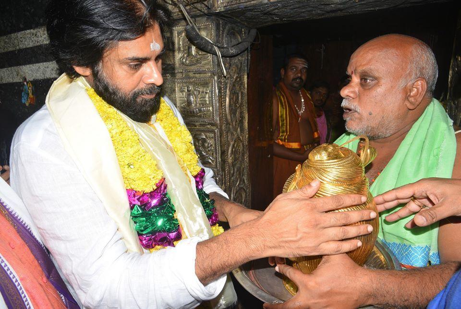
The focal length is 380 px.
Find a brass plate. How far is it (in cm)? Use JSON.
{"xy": [273, 279], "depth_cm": 73.7}
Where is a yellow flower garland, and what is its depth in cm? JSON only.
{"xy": [138, 156], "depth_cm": 76.6}
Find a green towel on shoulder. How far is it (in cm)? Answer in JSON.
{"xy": [409, 169], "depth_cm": 81.4}
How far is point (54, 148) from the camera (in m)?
0.655
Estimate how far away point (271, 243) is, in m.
0.602
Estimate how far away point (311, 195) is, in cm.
61.4
